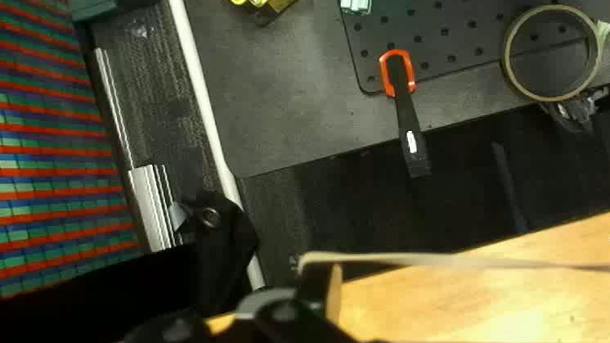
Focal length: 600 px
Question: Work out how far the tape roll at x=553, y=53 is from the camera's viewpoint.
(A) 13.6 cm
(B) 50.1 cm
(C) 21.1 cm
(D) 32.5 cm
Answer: B

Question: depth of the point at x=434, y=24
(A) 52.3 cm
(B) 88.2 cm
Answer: A

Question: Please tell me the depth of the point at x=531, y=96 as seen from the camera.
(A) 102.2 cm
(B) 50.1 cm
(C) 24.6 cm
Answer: B

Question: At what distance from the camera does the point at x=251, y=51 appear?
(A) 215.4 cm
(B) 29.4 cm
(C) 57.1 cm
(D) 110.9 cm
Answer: C

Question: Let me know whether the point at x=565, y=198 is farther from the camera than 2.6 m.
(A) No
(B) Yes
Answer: A

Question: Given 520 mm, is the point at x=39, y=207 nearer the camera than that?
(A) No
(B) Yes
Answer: A

